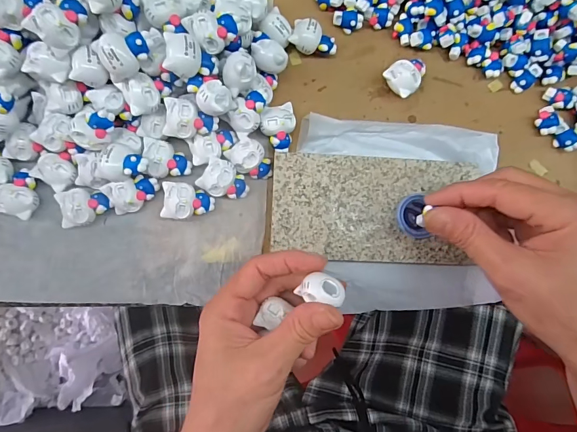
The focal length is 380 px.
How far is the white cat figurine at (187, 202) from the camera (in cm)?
26.3
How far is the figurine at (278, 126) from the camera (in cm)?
27.3
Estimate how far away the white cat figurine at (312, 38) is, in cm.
28.3
